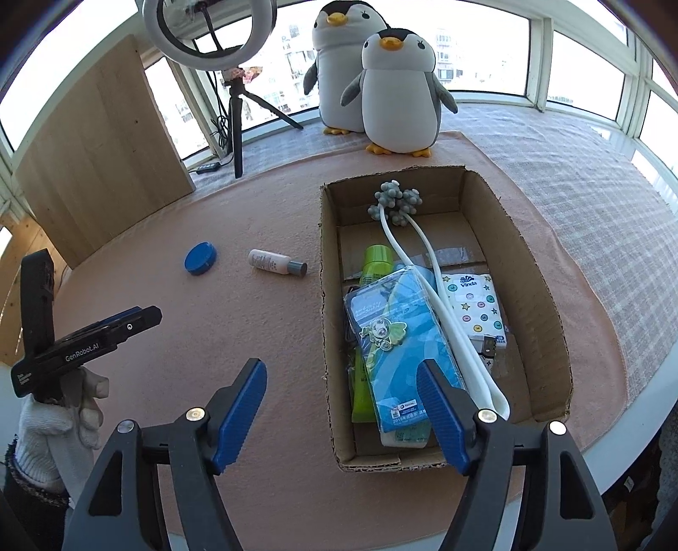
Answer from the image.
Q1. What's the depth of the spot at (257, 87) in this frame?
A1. ~0.42 m.

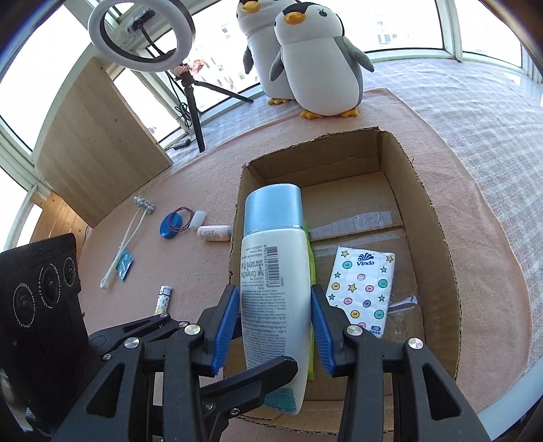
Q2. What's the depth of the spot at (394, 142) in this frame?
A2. ~0.17 m.

